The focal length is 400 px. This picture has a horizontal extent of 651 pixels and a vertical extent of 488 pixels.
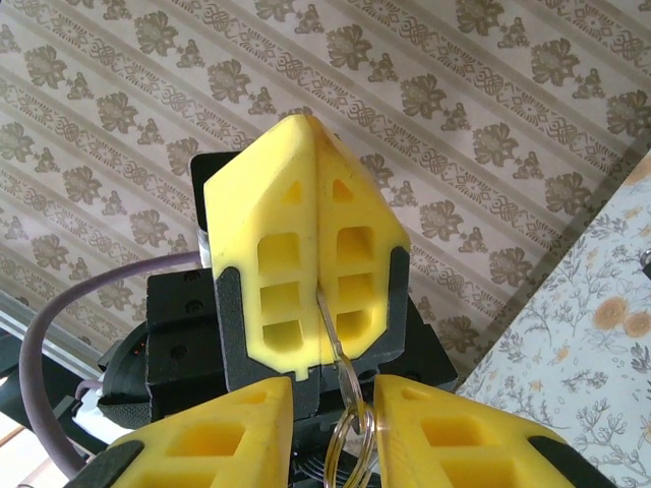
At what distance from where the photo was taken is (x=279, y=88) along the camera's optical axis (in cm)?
62.4

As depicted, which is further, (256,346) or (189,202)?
(189,202)

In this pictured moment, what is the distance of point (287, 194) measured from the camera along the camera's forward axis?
0.089m

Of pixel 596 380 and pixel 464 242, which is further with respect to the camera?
pixel 464 242

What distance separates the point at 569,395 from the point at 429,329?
0.351 metres

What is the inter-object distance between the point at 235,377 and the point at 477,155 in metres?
0.600

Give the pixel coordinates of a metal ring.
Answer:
[351,448]

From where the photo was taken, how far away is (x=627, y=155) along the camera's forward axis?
59.5 cm

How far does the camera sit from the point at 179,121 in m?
0.646

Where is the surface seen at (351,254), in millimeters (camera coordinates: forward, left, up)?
(100, -6, -3)

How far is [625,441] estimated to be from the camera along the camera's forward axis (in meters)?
0.322

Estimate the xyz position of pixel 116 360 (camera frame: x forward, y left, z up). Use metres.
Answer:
(0.210, 0.113, -0.062)

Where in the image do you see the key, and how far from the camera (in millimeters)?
(328, 310), 100 millimeters

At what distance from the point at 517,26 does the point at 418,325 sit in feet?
1.989

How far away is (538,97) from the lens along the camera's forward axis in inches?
23.34

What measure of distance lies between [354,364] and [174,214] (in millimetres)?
632

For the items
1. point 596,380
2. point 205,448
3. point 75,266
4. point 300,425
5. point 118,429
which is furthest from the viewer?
point 75,266

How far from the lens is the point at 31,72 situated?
25.64 inches

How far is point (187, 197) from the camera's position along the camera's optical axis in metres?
0.668
